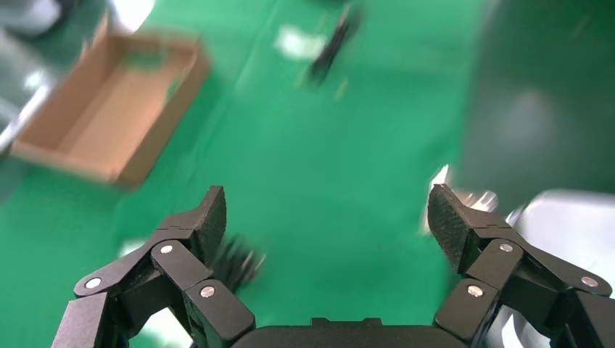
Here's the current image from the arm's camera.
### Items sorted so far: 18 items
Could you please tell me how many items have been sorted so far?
18 items

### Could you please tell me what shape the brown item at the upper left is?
It is rectangular, with low raised sides.

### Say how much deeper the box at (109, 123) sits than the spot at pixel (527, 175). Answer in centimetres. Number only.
8.2

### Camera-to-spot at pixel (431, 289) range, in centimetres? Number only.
34.5

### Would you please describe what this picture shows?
A robot gripper's two dark jaws are open above a green surface, with a brown open box, a white container and some blurry dark and pale items around it.

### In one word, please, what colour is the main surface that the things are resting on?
Green

